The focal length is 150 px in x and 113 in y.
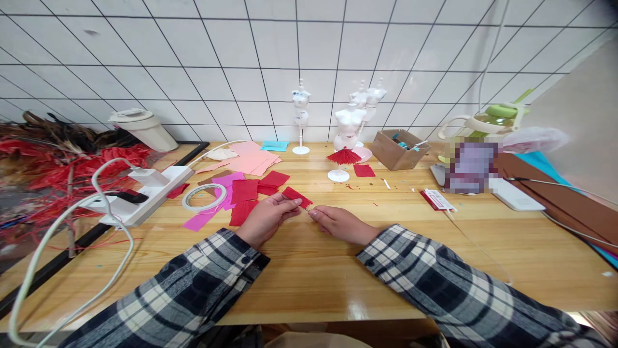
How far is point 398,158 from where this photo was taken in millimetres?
426

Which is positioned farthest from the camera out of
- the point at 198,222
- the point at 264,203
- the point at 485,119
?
the point at 485,119

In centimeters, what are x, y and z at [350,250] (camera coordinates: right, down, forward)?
(6.7, 18.3, 27.8)

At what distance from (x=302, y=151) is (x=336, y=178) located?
199 millimetres

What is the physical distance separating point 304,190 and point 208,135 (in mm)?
491

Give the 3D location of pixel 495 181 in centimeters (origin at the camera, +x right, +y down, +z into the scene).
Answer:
(43.5, 1.5, 36.2)

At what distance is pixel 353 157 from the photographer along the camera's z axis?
346mm

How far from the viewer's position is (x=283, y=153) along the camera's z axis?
21.16 inches

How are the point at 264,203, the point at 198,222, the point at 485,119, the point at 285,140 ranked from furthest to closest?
the point at 285,140
the point at 485,119
the point at 198,222
the point at 264,203

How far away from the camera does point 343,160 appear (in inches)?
13.91

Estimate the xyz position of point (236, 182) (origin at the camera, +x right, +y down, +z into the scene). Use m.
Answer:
(-0.205, 0.022, 0.396)

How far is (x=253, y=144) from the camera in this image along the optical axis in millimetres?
564

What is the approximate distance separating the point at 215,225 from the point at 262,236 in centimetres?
13.8

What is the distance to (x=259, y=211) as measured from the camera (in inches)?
10.24

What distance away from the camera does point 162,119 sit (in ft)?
1.65

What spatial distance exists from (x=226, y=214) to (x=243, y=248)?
144mm

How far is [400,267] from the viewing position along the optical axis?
0.684 feet

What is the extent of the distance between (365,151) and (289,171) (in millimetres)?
263

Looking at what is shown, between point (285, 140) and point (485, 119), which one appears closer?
point (485, 119)

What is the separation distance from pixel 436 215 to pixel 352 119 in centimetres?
34.0

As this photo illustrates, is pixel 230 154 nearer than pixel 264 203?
No

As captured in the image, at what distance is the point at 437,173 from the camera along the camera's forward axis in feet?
1.49
